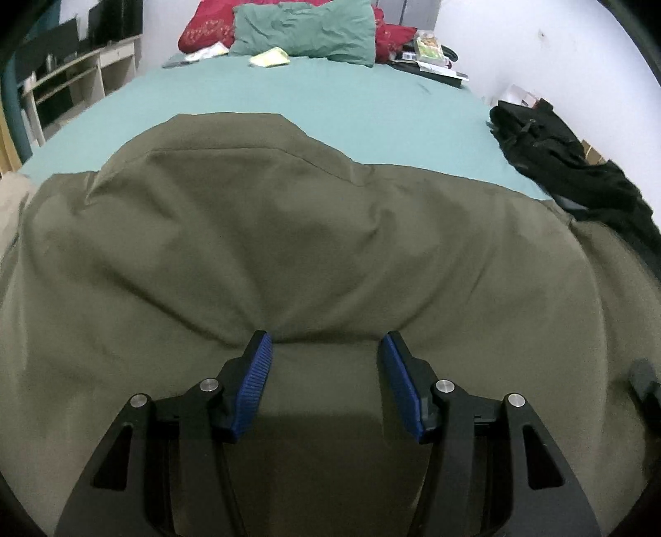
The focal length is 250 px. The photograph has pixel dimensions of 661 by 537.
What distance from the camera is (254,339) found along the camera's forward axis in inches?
4.07

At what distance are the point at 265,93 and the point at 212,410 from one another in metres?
0.486

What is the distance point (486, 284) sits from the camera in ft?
0.428

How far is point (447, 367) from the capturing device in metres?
0.114

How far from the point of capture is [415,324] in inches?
4.73

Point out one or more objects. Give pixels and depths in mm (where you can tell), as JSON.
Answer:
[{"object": "teal pillow", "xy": [305, 32]}, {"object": "teal sheet", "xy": [330, 103], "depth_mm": 363}, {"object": "large olive-green garment", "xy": [288, 247], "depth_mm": 115}]

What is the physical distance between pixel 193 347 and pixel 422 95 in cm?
74.4

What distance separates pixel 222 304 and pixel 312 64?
844 millimetres

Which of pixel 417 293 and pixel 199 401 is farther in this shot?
pixel 417 293

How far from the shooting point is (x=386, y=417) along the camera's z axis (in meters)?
0.098

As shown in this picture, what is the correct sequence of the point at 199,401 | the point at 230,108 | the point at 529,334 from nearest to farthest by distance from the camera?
the point at 199,401 → the point at 529,334 → the point at 230,108

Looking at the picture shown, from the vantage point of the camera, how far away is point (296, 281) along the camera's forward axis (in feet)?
0.379

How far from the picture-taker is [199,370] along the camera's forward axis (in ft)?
0.328

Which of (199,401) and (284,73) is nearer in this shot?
(199,401)

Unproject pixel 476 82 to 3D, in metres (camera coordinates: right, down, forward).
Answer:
(1.123, -1.422, 1.282)

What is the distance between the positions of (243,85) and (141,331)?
518mm

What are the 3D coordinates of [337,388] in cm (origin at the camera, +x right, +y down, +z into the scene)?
(0.5, 5.2, 10.4)

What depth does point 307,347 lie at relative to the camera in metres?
0.115
